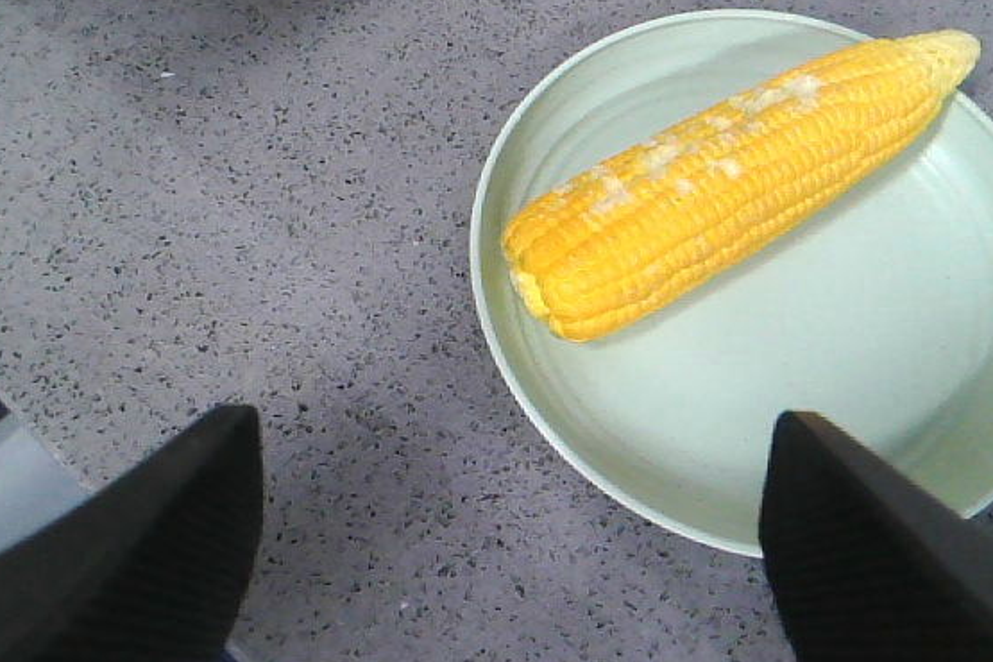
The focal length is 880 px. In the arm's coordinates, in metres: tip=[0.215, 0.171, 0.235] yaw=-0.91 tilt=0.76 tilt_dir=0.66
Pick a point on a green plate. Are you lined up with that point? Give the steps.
Green plate: pixel (877, 387)
Spot straight below the gripper: (510, 551)
Offset right in the image ≈ 0.118 m
Offset up in the image ≈ 0.053 m
Image right, in the arm's axes = (cos(yaw), sin(yaw)) = (cos(-0.91), sin(-0.91)) = (0.614, -0.790)
Image up, in the arm's axes = (-sin(yaw), cos(yaw)) = (0.790, 0.614)
Move = offset right * image right + offset up * image up = 0.118 * (0.614, -0.790) + 0.053 * (0.790, 0.614) = (0.114, -0.061) m
New position = tip + move = (0.215, 0.171) + (0.114, -0.061) = (0.329, 0.110) m
Length of the move = sqrt(0.114^2 + (-0.061)^2) = 0.129 m
Lined up (within 0.02 m)? 0.129 >= 0.02, so no
